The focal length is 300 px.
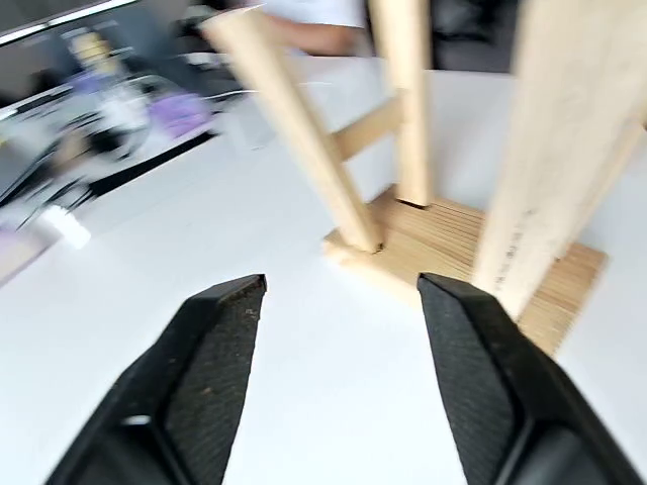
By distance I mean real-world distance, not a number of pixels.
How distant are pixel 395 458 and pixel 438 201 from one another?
0.832 feet

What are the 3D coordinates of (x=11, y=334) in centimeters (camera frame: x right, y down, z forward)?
(-37.6, 8.5, 35.3)

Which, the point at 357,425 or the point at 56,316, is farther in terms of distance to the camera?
the point at 56,316

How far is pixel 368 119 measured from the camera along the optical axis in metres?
0.260

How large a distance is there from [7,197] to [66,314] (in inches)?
18.27

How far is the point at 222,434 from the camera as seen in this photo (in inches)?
2.66

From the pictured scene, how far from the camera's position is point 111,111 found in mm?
771

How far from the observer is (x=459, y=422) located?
7.1 cm

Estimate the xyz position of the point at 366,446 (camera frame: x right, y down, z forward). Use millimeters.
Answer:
(22, 128, 215)

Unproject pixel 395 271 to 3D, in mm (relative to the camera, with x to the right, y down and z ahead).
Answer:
(58, 9, 289)

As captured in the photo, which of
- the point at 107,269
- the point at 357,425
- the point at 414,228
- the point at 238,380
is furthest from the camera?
the point at 107,269

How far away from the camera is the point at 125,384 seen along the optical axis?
0.178 ft

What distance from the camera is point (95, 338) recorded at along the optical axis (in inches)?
12.89

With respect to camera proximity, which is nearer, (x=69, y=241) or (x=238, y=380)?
(x=238, y=380)

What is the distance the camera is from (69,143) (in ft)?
2.328

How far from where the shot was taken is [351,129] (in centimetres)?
25.3

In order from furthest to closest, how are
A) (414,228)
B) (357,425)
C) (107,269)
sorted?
(107,269), (414,228), (357,425)

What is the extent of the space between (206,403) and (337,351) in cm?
21.2

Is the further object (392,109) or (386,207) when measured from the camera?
(386,207)

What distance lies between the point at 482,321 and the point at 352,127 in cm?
22.6

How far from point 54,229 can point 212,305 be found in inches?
24.70

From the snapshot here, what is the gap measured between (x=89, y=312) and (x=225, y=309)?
1.278ft

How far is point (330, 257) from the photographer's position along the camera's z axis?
13.55 inches
